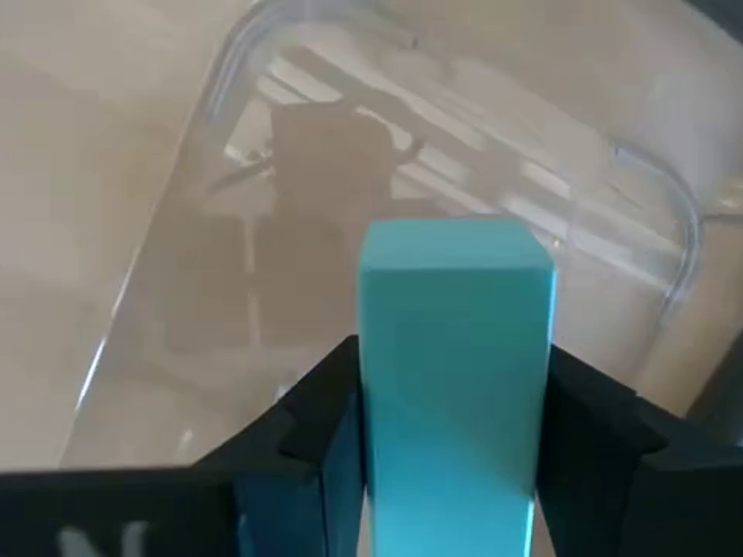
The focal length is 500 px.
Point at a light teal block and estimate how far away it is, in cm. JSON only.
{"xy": [454, 294], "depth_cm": 7.7}
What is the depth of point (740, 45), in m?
0.135
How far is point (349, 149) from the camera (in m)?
0.130
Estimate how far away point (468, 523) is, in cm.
8.9
